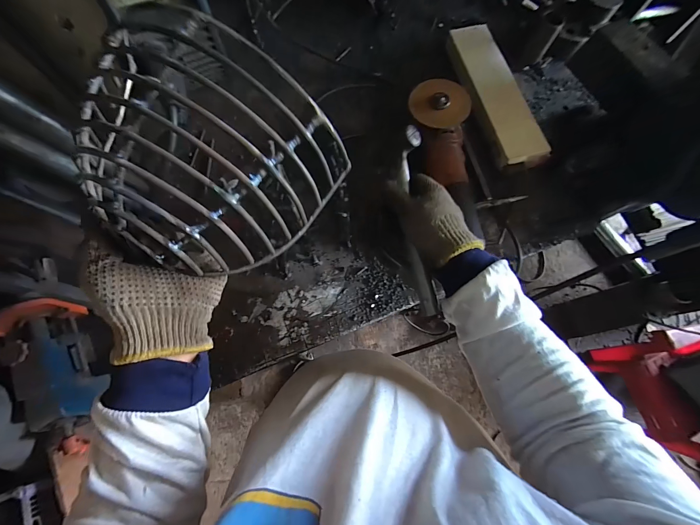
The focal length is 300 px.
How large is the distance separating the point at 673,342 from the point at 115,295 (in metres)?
1.563

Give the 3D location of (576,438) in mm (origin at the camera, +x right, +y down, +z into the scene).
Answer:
(190, 148, 254)

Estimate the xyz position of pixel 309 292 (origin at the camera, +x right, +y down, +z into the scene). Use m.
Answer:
(-0.061, 0.046, 0.460)

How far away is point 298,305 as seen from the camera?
45.2cm

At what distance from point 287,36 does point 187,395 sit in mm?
663

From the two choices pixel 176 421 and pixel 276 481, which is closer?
pixel 276 481

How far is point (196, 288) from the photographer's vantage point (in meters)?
0.270

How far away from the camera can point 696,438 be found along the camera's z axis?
106.8 centimetres

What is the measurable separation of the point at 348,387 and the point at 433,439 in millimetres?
90

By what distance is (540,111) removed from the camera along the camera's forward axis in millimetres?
584

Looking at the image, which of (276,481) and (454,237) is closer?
(276,481)

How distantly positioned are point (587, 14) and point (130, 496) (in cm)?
94.4

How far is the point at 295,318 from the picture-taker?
1.459 ft

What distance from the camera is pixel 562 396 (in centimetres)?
27.7

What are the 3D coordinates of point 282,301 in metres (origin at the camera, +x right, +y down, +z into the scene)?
(-0.101, 0.058, 0.454)

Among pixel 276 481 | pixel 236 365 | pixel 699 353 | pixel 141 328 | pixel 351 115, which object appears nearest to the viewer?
pixel 276 481

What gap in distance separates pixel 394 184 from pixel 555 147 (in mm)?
327

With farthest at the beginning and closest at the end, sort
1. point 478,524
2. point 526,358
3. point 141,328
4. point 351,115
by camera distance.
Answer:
point 351,115 > point 526,358 > point 141,328 > point 478,524

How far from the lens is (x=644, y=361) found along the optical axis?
3.667 feet

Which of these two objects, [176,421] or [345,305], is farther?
[345,305]

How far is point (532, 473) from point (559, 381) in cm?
9.0

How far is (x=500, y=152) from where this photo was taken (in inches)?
20.38

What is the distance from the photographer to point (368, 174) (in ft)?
1.771
